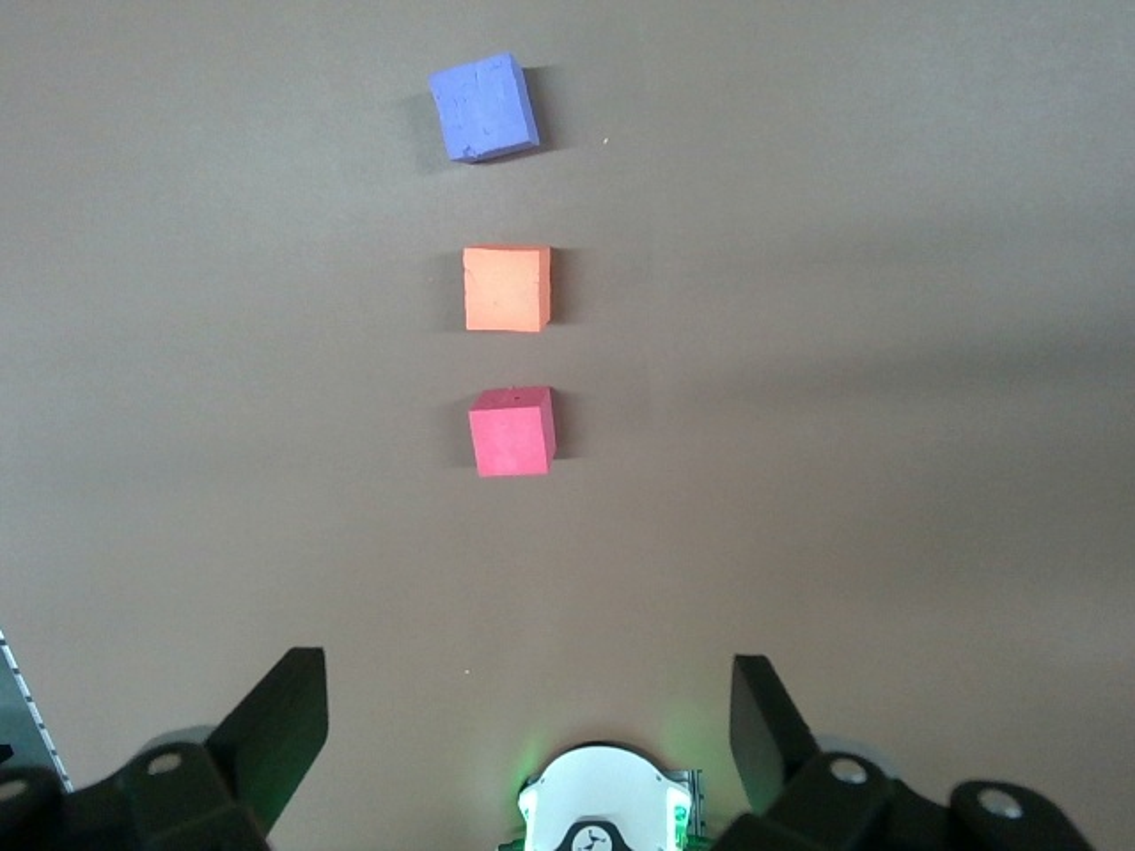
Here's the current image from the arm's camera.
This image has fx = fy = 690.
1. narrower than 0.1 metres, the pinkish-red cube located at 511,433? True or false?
true
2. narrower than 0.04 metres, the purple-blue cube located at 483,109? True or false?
false
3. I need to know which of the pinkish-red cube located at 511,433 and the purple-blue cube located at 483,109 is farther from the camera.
pinkish-red cube
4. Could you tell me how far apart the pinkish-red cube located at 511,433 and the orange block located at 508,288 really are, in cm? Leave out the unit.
11.8
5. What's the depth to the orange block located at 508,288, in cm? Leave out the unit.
52.6
